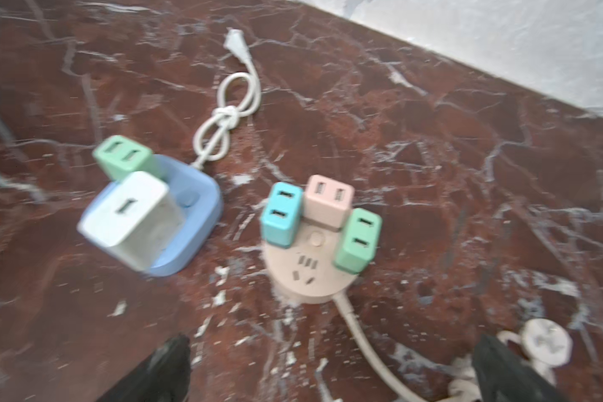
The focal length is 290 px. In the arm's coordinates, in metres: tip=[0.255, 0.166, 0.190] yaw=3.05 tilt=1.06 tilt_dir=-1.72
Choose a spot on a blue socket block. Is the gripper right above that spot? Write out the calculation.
Blue socket block: pixel (284, 207)
Where the gripper would land: (304, 372)
Error right in the image ≈ -0.024 m
Error up in the image ≈ 0.107 m
Image right, in the arm's axes = (cos(yaw), sin(yaw)) = (cos(3.05), sin(3.05)) = (-0.996, 0.091)
Image up, in the arm's axes = (-sin(yaw), cos(yaw)) = (-0.091, -0.996)
Move = error right · image right + error up · image up = -0.024 · (-0.996, 0.091) + 0.107 · (-0.091, -0.996) = (0.014, -0.109) m
New position = tip + move = (0.255, 0.166) + (0.014, -0.109) = (0.269, 0.057) m
Distance to move = √(0.014² + (-0.109)²) = 0.110 m
Lined up (within 0.02 m)? 0.110 ≥ 0.02, so no
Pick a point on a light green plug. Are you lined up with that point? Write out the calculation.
Light green plug: pixel (121, 155)
Where the gripper would land: (304, 372)
Error right in the image ≈ -0.164 m
Error up in the image ≈ 0.145 m
Image right, in the arm's axes = (cos(yaw), sin(yaw)) = (cos(3.05), sin(3.05)) = (-0.996, 0.091)
Image up, in the arm's axes = (-sin(yaw), cos(yaw)) = (-0.091, -0.996)
Move = error right · image right + error up · image up = -0.164 · (-0.996, 0.091) + 0.145 · (-0.091, -0.996) = (0.150, -0.159) m
New position = tip + move = (0.255, 0.166) + (0.150, -0.159) = (0.405, 0.007) m
Distance to move = √(0.150² + (-0.159)²) = 0.219 m
Lined up (within 0.02 m)? 0.219 ≥ 0.02, so no
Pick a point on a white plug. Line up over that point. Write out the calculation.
White plug: pixel (135, 221)
Where the gripper would land: (304, 372)
Error right in the image ≈ -0.128 m
Error up in the image ≈ 0.084 m
Image right, in the arm's axes = (cos(yaw), sin(yaw)) = (cos(3.05), sin(3.05)) = (-0.996, 0.091)
Image up, in the arm's axes = (-sin(yaw), cos(yaw)) = (-0.091, -0.996)
Move = error right · image right + error up · image up = -0.128 · (-0.996, 0.091) + 0.084 · (-0.091, -0.996) = (0.120, -0.095) m
New position = tip + move = (0.255, 0.166) + (0.120, -0.095) = (0.375, 0.071) m
Distance to move = √(0.120² + (-0.095)²) = 0.153 m
Already lined up (within 0.02 m)? 0.153 ≥ 0.02, so no
